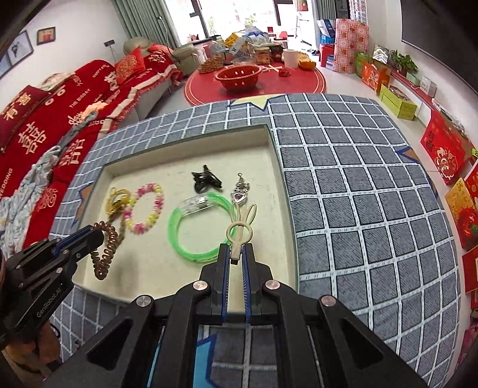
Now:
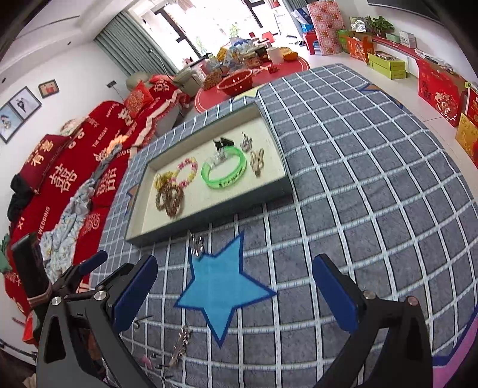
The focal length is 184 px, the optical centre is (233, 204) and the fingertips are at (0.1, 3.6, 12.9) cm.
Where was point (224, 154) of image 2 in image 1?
[206, 203]
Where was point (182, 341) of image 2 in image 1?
out of view
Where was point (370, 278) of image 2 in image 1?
out of view
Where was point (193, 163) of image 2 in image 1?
[157, 195]
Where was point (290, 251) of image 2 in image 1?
[269, 376]
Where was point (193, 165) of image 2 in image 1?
[157, 201]
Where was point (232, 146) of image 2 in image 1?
[218, 190]
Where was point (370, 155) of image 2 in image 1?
[395, 267]
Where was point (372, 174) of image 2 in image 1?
[389, 296]
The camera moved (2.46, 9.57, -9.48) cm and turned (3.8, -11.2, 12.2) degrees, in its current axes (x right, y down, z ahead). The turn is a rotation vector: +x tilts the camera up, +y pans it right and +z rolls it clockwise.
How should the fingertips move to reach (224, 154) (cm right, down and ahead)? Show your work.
Match in image 1: (206, 203)
Lens distortion: small
Corrected for the turn = (206, 203) rotated by (-3.8, 11.2, -12.2) degrees = (244, 217)
Shift in y = 217 − 154 = 63 px
Pixels from centre = 217 − 204 = 13 px
Depth = (focal length × move down − pixels from centre × move ahead) / shift = (184 × 9.57 − 13 × (-9.48)) / 63 = (1760.88 − (-123.24)) / 63 = 1884.12 / 63 = 29.9 cm
Right of the camera ≈ -1.6 cm
Down from the camera ≈ -8.3 cm
From the fingertips = (right, down, depth) − fingertips = (-1.6, -8.3, 29.9) − (0.1, 3.6, 12.9) = (-1.7, -11.9, 17.0) cm
Is that point where the fingertips would close? no
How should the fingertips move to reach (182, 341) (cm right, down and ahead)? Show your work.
Match in image 1: out of view, so can't triangulate
Estimated depth ≈ 17.0 cm
Right of the camera ≈ -6.2 cm
Down from the camera ≈ 16.6 cm
From the fingertips = (right, down, depth) − fingertips = (-6.2, 16.6, 17.0) − (0.1, 3.6, 12.9) = (-6.3, 13.0, 4.1) cm
Is that point where the fingertips would close? no
